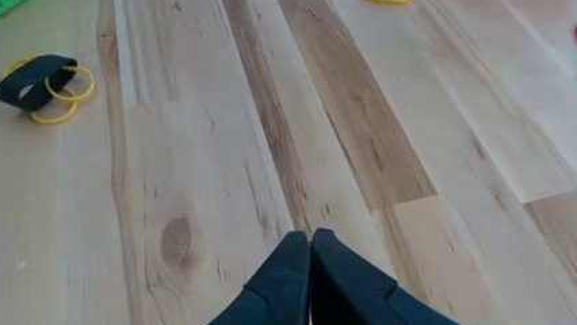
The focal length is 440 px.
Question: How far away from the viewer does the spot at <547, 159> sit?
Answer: 27.9 cm

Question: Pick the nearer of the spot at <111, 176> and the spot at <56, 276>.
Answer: the spot at <56, 276>

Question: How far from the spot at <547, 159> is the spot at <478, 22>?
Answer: 13.3 cm

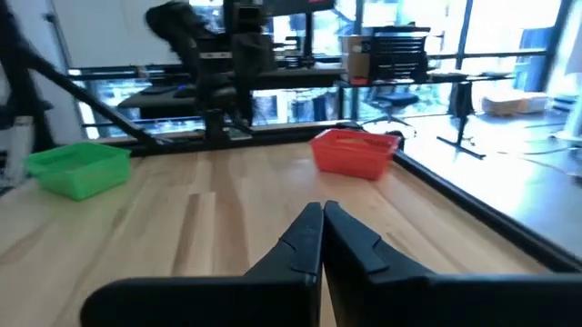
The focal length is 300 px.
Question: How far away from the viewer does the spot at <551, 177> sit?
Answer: 242.5 cm

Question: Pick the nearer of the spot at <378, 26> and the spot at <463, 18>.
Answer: the spot at <378, 26>

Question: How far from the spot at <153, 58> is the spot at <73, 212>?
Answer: 292.7 cm

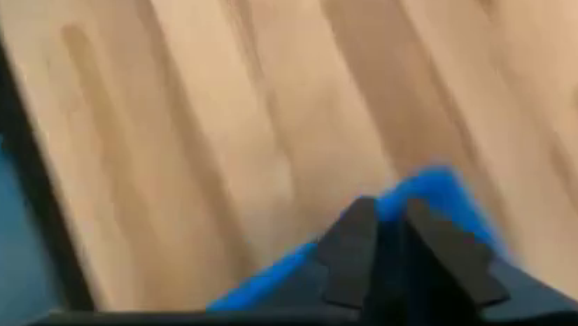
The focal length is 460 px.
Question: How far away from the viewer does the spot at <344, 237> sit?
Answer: 8.1 cm

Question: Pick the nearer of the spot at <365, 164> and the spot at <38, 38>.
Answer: the spot at <365, 164>

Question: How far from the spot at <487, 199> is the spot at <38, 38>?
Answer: 27.3 cm

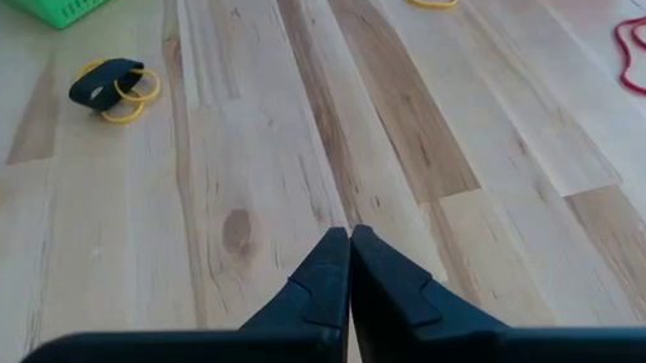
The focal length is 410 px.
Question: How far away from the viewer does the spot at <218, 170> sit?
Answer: 26.7 cm

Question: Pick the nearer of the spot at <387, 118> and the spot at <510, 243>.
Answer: the spot at <510, 243>

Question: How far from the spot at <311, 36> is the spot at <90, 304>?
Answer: 25.1 cm

